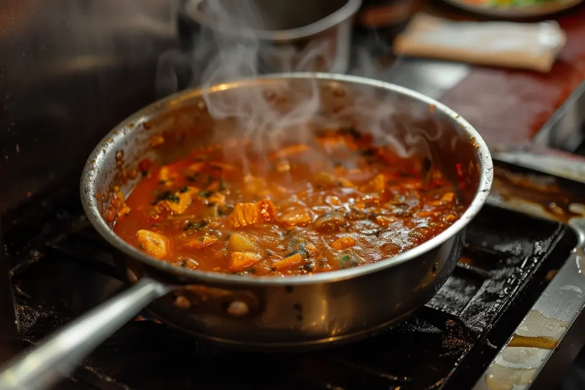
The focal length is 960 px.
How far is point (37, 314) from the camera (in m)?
0.60
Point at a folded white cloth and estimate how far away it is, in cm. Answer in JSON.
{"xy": [483, 42], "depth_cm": 98.1}
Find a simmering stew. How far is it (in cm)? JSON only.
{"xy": [285, 208], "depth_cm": 66.1}
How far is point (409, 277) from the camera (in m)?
0.54
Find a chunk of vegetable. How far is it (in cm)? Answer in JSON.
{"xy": [251, 214], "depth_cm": 63.9}
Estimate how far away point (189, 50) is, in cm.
79.6
